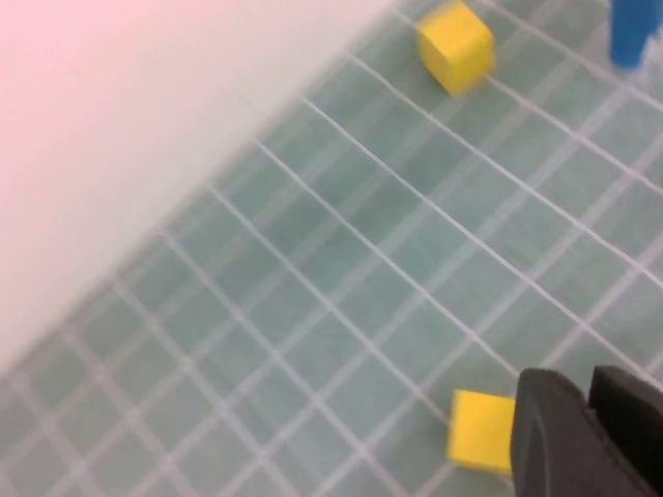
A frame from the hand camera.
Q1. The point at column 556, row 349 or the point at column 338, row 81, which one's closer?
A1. the point at column 556, row 349

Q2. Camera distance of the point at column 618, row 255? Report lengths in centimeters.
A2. 38.3 cm

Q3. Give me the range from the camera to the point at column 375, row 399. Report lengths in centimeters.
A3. 38.1 cm

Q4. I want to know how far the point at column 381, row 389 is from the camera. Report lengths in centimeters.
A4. 38.2 cm

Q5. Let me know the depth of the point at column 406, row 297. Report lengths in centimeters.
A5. 40.2 cm

